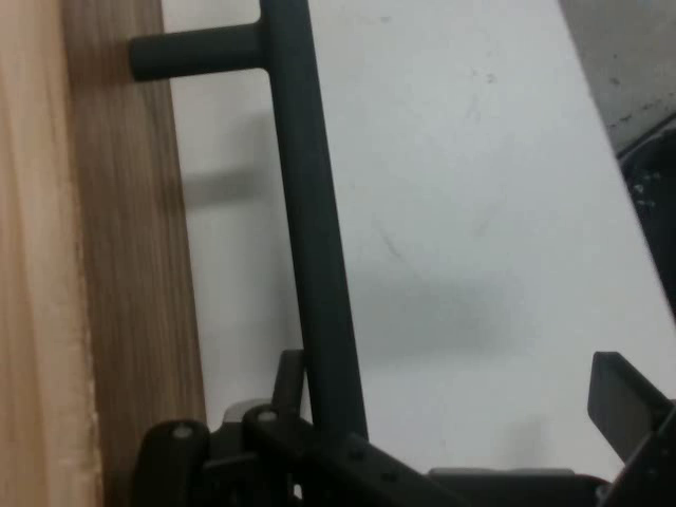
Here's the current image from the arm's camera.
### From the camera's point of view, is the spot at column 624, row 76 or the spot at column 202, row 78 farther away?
the spot at column 624, row 76

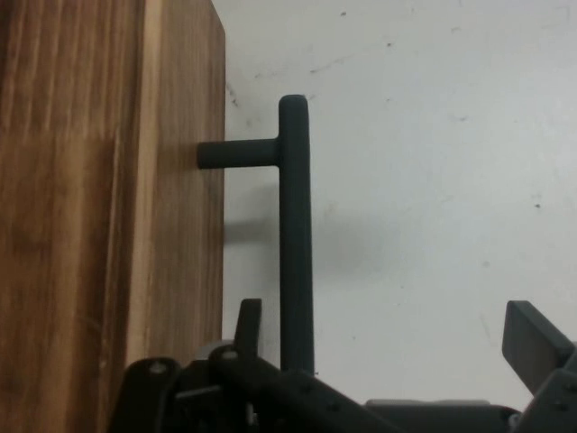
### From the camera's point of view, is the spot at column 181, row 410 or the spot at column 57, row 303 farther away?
the spot at column 57, row 303

